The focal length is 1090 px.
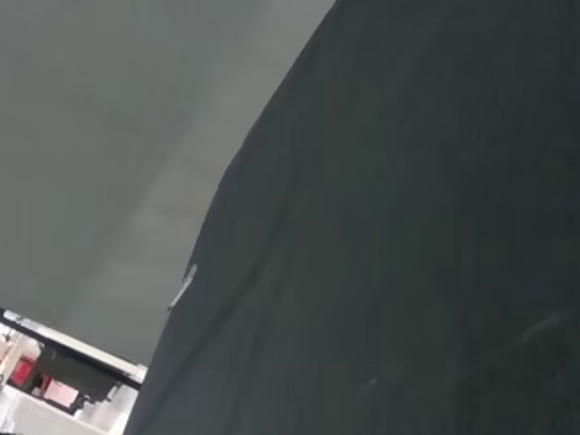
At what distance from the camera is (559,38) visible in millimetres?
342

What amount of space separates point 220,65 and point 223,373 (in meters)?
1.29

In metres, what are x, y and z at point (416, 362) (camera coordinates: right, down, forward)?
(0.036, 0.042, 0.311)

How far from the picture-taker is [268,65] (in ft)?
5.88

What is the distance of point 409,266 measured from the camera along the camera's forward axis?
0.36 meters

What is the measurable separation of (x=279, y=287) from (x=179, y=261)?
4.929ft

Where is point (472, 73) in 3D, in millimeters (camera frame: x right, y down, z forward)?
(66, -52, 410)

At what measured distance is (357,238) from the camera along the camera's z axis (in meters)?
0.44

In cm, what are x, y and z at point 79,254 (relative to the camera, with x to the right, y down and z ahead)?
(-39.0, 6.7, 199.9)

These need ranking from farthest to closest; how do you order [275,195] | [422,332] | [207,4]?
[207,4]
[275,195]
[422,332]

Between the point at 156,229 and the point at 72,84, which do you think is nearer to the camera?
the point at 72,84

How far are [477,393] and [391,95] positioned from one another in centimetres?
26.6

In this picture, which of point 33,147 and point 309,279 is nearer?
point 309,279

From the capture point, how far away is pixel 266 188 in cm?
70.4

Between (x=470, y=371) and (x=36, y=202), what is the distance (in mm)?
1736

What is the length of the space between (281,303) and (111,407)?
5.01 m

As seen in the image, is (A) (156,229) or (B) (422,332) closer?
(B) (422,332)

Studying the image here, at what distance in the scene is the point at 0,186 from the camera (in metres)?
1.92

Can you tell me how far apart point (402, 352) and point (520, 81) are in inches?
3.79

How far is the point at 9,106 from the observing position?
6.016 feet

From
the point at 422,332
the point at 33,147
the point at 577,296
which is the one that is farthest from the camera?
the point at 33,147

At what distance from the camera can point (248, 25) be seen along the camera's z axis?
1752 millimetres

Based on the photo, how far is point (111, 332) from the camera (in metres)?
2.11
